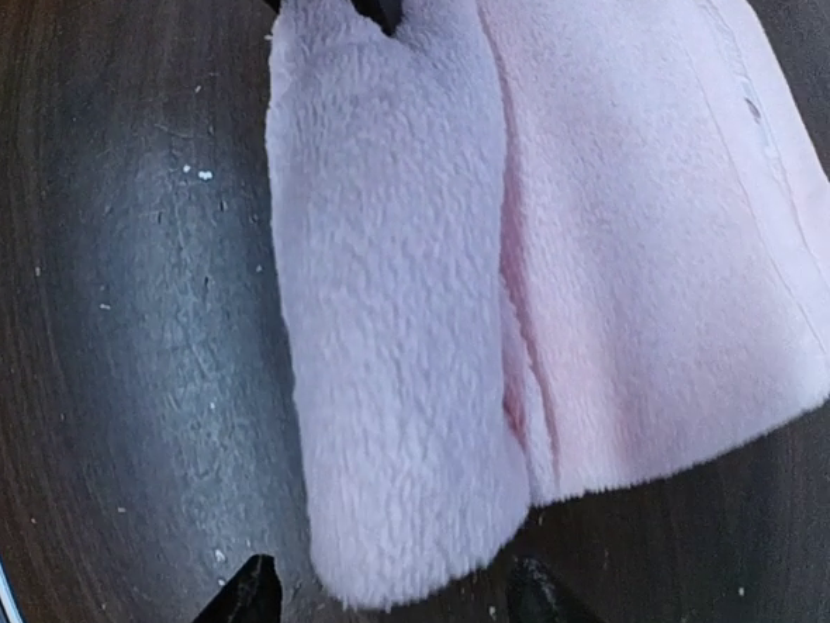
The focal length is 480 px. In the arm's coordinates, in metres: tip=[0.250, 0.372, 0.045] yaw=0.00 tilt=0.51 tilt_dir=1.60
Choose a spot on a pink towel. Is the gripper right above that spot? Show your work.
Pink towel: pixel (553, 198)
Spot straight below the gripper: (396, 529)
Error right in the picture ≈ 0.044 m
Error up in the picture ≈ 0.090 m
Picture right, in the arm's axes = (cos(yaw), sin(yaw)) = (cos(0.00), sin(0.00)) = (1.000, 0.000)
Picture up, in the arm's axes = (-sin(yaw), cos(yaw)) = (0.000, 1.000)
Move = error right · picture right + error up · picture up = 0.044 · (1.000, 0.000) + 0.090 · (0.000, 1.000) = (0.044, 0.090) m
Target = tip + move = (0.250, 0.372) + (0.044, 0.090) = (0.294, 0.462) m
Distance to move = √(0.044² + 0.090²) = 0.100 m
Lined up (within 0.02 m)? 0.100 ≥ 0.02, so no
